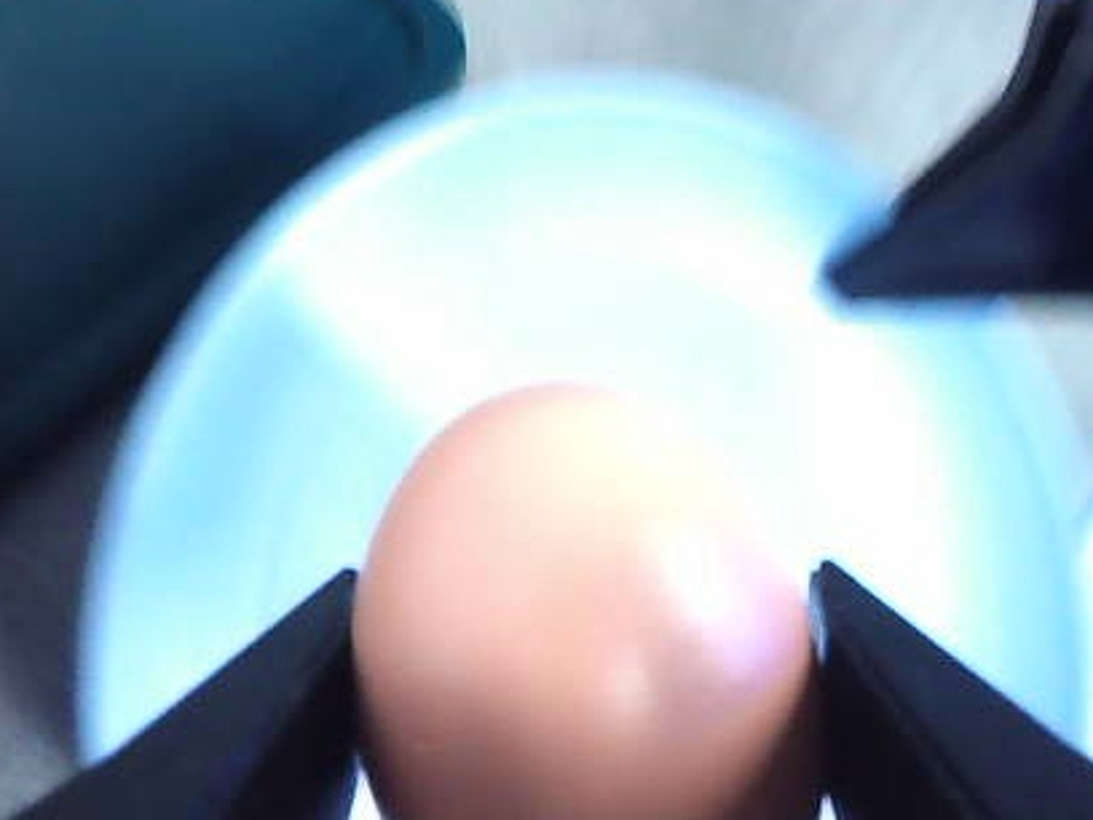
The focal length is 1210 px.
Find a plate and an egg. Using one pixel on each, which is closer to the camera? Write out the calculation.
Plate: at (612, 226), depth ≈ 30.1 cm
Egg: at (582, 639), depth ≈ 9.6 cm
Compare the depths: 9.6 < 30.1
Answer: egg
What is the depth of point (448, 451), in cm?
11.5
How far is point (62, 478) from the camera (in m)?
0.264
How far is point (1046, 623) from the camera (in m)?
0.277
